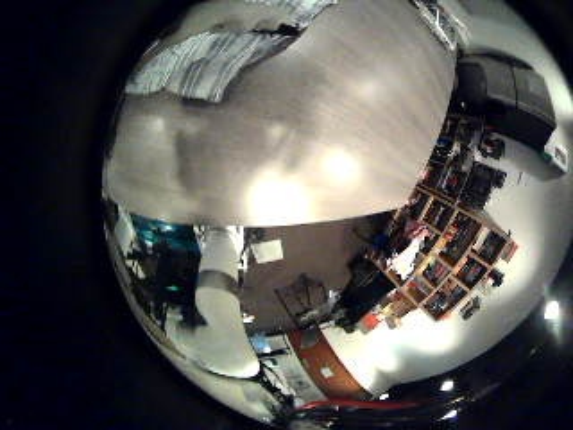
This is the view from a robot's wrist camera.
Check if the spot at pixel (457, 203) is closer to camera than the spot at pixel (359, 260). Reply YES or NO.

YES

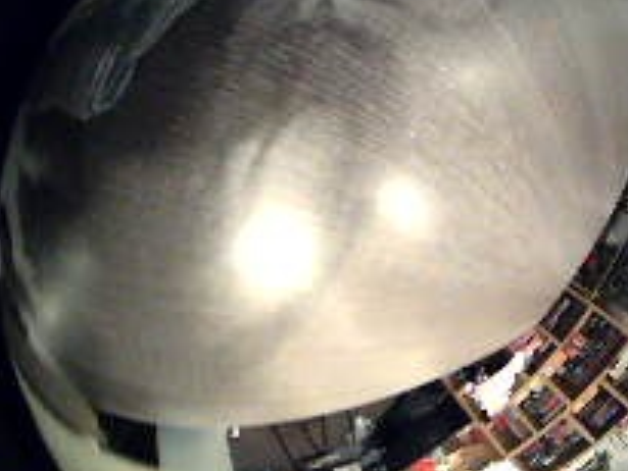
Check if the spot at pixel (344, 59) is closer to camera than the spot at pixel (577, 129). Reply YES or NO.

YES

